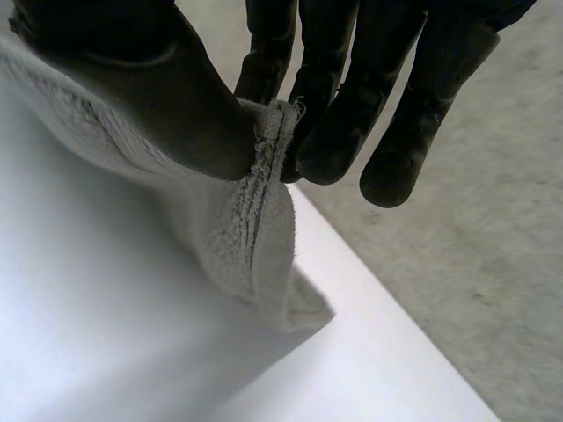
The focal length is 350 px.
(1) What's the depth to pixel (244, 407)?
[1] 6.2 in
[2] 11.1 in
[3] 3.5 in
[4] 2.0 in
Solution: [2] 11.1 in
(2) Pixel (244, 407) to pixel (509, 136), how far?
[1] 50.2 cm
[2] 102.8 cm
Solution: [1] 50.2 cm
